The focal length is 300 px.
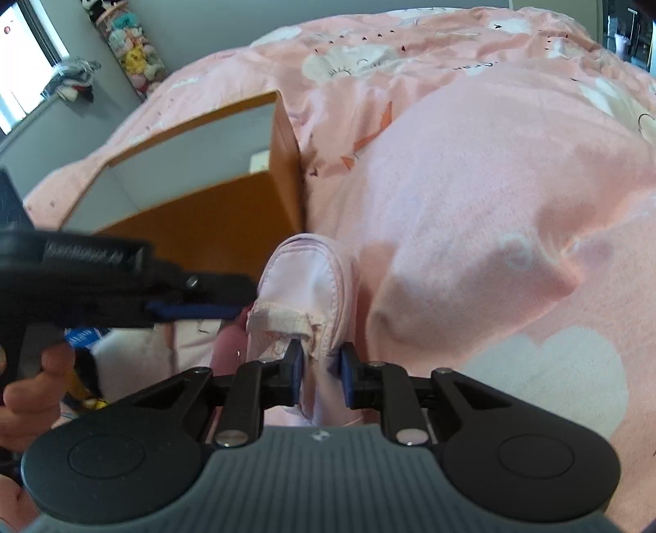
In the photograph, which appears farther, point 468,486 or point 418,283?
point 418,283

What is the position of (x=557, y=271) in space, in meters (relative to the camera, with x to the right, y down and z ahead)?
(0.094, -0.003, 0.098)

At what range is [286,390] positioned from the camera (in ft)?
0.29

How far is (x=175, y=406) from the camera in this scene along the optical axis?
65 millimetres

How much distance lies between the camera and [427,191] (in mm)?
150

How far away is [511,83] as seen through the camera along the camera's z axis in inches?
6.19

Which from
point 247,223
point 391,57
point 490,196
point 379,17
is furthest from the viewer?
point 379,17

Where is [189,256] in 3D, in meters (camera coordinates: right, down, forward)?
(-0.118, -0.020, 0.258)

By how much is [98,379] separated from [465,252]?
295 millimetres

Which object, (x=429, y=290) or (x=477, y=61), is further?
(x=477, y=61)

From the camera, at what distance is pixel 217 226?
0.775 ft

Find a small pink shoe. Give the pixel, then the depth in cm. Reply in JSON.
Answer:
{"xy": [308, 279], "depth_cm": 13.8}

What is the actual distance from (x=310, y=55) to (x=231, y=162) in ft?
1.06

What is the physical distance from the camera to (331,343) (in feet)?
0.40

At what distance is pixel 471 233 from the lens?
12.3cm

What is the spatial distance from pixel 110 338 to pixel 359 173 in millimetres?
263

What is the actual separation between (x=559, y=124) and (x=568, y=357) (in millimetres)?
128

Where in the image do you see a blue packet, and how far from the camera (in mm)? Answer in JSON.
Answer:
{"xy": [82, 335], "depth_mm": 236}

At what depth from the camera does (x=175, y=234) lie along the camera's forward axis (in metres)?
0.24

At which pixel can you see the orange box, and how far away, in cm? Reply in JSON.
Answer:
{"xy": [213, 221], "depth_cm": 23.1}
